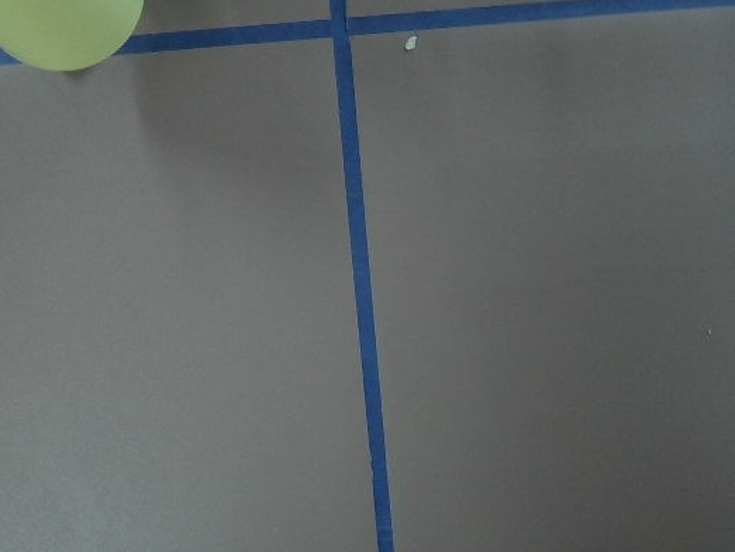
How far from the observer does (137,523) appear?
1.274 ft

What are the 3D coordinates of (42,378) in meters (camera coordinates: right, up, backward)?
(-0.190, -0.060, -0.375)

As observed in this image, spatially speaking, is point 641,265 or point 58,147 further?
point 641,265

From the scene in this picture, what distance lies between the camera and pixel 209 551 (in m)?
0.394

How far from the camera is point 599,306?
40.1 centimetres

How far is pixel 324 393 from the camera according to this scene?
15.40 inches

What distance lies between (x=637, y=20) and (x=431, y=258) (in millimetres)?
179

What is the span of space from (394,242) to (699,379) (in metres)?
0.208

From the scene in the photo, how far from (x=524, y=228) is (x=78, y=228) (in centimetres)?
25.9

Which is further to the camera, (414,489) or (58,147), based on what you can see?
(414,489)

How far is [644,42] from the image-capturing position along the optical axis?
0.388m

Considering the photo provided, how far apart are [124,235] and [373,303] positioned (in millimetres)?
149

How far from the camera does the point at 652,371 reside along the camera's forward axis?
1.340 ft

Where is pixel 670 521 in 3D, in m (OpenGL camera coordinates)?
(0.194, -0.157, -0.420)

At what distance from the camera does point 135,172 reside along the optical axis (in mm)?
369

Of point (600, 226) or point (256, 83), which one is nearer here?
point (256, 83)

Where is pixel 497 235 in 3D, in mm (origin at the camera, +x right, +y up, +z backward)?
(77, 24, -391)

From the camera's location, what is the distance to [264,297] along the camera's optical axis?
38.2 centimetres

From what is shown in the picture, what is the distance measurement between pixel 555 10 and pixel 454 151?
3.80 inches

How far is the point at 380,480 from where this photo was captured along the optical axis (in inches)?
15.75

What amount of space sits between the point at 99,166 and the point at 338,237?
0.141 meters
